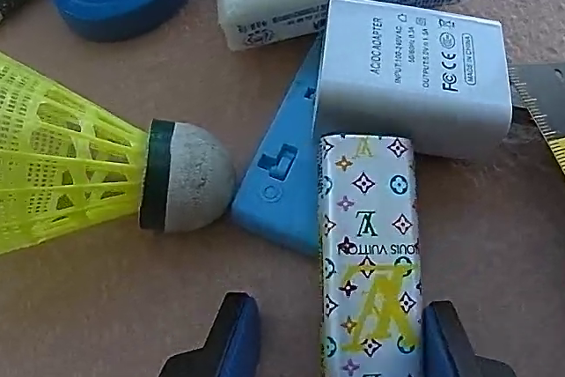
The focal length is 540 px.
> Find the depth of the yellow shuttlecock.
97 mm
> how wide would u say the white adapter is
46 mm
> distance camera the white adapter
125 mm
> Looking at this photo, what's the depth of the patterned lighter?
109 mm
